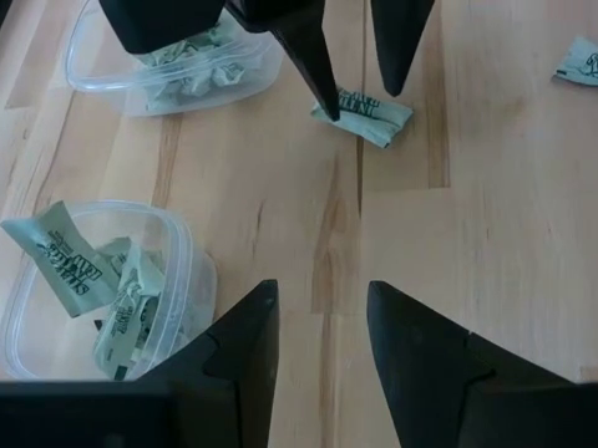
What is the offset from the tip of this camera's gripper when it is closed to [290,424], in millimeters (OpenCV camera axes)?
(-11, 70, 70)

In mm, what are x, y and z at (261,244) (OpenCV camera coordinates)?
(-21, 11, 217)

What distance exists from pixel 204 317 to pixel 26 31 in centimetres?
35.1

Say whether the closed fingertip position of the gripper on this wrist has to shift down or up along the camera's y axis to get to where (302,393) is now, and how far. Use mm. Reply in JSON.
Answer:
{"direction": "down", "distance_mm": 58}

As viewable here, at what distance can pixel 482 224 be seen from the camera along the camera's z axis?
0.188 meters

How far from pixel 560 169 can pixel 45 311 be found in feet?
0.962

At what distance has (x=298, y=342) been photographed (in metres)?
0.192

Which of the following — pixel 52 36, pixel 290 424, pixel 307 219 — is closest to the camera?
pixel 290 424

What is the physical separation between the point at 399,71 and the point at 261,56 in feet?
0.329

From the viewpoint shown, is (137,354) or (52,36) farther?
(52,36)

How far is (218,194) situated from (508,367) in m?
0.196

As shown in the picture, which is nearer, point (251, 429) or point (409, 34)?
point (251, 429)

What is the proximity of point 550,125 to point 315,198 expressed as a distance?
11.9 centimetres

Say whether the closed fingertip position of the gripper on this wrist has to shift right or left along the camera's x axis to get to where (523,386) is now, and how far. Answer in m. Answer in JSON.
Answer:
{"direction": "right", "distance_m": 0.024}

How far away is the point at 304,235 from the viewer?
0.212 m

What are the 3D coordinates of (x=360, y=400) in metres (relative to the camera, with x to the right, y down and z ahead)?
(0.027, 0.077, 0.176)

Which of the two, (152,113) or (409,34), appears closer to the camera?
(409,34)

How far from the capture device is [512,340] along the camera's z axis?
0.168 metres

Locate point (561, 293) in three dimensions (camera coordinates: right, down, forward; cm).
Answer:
(10.9, 2.9, 16.9)

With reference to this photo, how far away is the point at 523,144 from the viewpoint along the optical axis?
0.196m

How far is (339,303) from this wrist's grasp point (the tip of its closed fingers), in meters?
0.087

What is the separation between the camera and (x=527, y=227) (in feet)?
0.598

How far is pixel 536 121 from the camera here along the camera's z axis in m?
0.198

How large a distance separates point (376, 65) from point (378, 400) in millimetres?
181

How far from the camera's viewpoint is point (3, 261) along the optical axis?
0.884 feet

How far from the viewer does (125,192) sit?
0.851ft

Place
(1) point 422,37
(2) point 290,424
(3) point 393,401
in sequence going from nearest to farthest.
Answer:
1. (3) point 393,401
2. (2) point 290,424
3. (1) point 422,37
